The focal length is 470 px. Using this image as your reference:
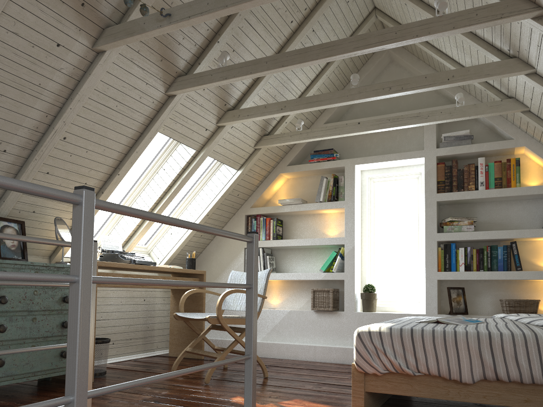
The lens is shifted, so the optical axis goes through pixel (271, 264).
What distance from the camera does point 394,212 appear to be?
4391 millimetres

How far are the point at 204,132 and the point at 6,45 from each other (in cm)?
153

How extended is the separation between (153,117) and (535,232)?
9.59 feet

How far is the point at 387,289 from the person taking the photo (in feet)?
14.3

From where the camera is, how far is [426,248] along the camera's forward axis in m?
3.89

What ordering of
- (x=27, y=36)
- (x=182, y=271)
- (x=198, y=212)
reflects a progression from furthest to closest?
(x=198, y=212) > (x=182, y=271) > (x=27, y=36)

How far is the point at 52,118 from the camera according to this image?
2.61 m

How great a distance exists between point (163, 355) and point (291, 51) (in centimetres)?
296

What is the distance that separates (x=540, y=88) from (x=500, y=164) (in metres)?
1.11

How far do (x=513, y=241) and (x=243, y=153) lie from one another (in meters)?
2.35

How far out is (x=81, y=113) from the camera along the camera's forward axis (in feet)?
8.89

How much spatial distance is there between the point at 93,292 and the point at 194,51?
171cm

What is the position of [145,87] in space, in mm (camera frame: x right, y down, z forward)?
(-773, -1083, 2862)

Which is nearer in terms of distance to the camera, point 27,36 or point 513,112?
point 27,36

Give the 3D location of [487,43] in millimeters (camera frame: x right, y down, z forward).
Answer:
(1284, -1313, 2771)

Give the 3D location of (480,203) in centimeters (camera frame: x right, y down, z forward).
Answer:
(175, -51, 392)

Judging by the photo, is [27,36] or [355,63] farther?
[355,63]

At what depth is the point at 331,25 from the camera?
354 cm

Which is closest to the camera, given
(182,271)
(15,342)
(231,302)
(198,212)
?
(15,342)

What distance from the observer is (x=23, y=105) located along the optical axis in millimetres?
2444

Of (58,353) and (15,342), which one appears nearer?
(15,342)

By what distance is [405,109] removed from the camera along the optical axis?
425cm

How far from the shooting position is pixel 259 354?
4428 mm
